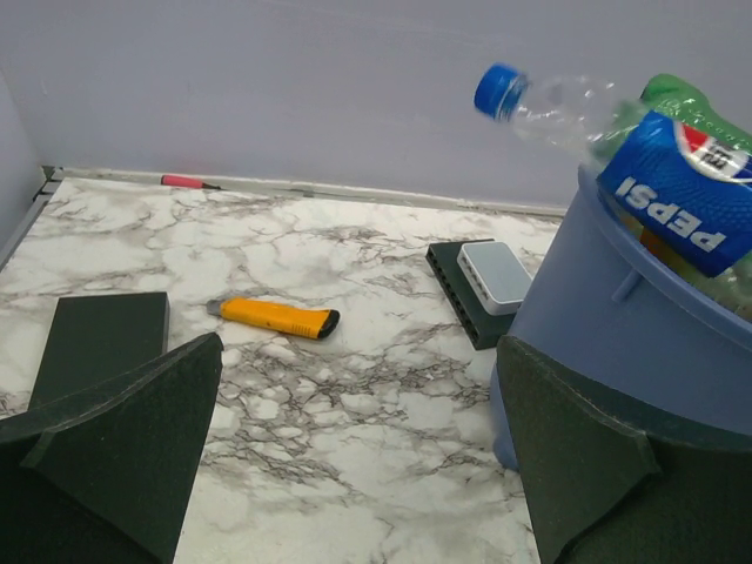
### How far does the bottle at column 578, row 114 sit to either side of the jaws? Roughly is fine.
Right: 12 cm.

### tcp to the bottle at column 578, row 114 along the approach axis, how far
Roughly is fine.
16 cm.

